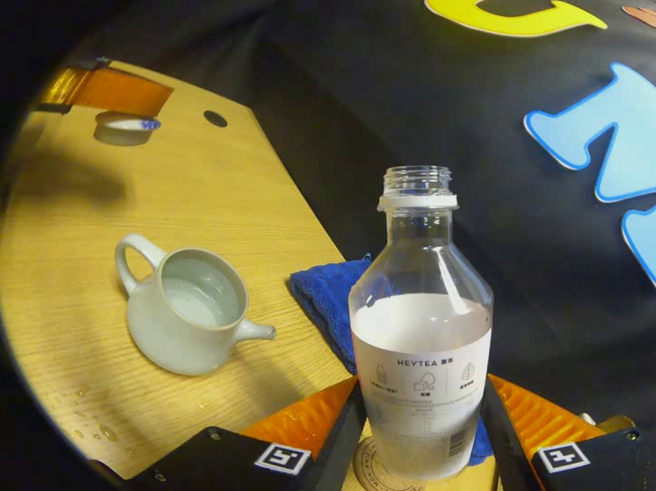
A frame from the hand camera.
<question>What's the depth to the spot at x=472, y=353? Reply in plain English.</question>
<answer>The scene depth at the spot at x=472, y=353 is 3.4 inches.</answer>
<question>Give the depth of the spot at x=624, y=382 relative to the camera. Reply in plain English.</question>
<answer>The photo places the spot at x=624, y=382 at a depth of 7.6 inches.</answer>
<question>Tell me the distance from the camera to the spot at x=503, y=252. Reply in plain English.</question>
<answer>Seen from the camera, the spot at x=503, y=252 lies at a depth of 12.1 inches.</answer>
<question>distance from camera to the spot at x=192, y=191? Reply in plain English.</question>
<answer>The depth of the spot at x=192, y=191 is 11.7 inches.</answer>
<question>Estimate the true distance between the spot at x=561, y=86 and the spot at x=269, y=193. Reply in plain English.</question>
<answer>Going straight from the spot at x=561, y=86 to the spot at x=269, y=193 covers 18.8 inches.</answer>
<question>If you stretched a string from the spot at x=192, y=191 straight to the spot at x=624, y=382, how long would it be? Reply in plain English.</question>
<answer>The direct distance between the spot at x=192, y=191 and the spot at x=624, y=382 works out to 25.9 inches.</answer>
